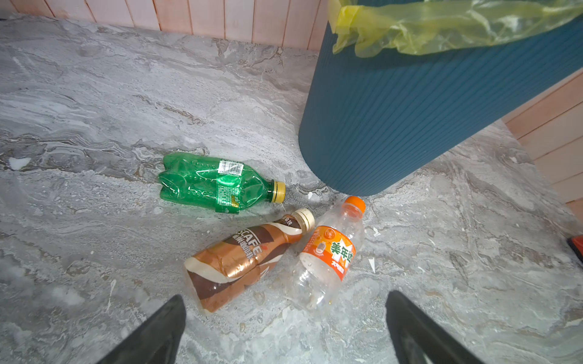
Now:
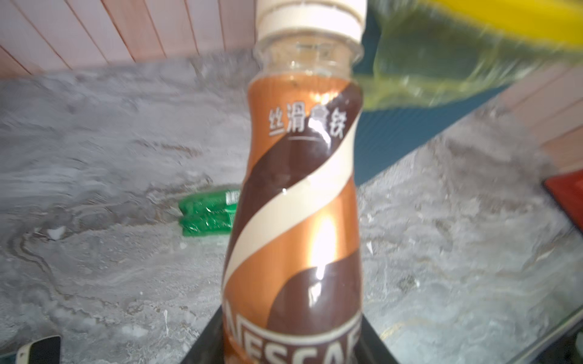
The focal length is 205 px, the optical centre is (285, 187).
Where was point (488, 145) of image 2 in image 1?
[509, 188]
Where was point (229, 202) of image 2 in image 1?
[221, 171]
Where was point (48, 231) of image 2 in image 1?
[10, 159]
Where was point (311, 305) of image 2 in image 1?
moved
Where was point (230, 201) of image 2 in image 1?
[223, 170]
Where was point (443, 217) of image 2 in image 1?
[459, 251]
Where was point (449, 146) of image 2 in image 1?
[468, 179]
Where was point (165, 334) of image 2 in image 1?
[104, 309]
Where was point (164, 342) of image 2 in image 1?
[100, 318]
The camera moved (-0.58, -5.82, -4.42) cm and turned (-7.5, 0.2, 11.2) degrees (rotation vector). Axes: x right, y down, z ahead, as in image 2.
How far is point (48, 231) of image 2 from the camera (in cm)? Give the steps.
Match in image 1: (10, 159)
Lens distortion: small
With the camera's turn undone = (10, 159) rotated by (7.5, -0.2, -11.2) degrees = (3, 187)
Disparity in x = 3 - 48 = -45 px
Pixels from centre = 3 - 285 = -282 px
Depth = (focal length * move right - pixels from centre * move ahead) / disparity = (205 * (-0.58) - (-282) * (-4.42)) / (-45) = (-118.9 - 1246.44) / (-45) = -1365.34 / (-45) = 30.3 cm
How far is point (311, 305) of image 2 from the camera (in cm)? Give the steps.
Match in image 1: it moved, so can't triangulate
Estimated depth ~ 5.9 cm
